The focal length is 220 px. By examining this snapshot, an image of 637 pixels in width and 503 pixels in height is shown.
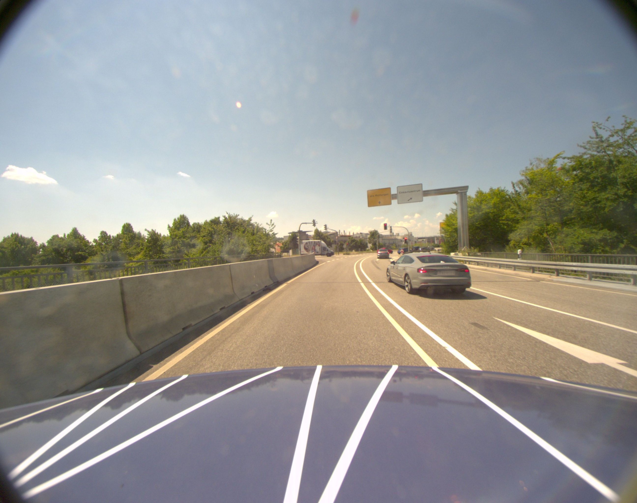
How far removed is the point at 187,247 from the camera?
34.3m

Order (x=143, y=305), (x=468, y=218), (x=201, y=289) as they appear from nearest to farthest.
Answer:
1. (x=143, y=305)
2. (x=201, y=289)
3. (x=468, y=218)

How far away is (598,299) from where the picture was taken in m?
6.59

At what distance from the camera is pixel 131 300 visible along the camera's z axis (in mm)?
3425

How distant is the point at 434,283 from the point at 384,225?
137ft

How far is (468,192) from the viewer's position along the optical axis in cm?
2373

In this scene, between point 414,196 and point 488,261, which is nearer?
point 488,261

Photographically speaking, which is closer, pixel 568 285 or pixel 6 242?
pixel 568 285

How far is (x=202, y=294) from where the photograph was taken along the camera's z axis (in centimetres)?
523

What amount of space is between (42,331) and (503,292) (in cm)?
1090

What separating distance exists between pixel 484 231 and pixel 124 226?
181ft

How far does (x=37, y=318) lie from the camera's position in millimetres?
2296

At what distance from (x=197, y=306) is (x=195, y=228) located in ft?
116

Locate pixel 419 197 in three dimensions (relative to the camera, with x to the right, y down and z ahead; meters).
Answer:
(11.10, -6.28, 24.78)

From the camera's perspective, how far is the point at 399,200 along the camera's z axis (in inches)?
1002

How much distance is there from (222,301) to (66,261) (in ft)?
164

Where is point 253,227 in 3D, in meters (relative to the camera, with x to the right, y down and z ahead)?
(-8.69, -3.51, 29.16)

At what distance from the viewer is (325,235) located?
2794 inches

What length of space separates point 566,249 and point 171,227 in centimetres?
4730

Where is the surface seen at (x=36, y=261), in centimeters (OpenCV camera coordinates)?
(-4613, 128, 3642)

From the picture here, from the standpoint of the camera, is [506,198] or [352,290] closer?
[352,290]

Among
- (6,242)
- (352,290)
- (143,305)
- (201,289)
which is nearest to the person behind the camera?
(143,305)

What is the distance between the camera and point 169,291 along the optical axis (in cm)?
421
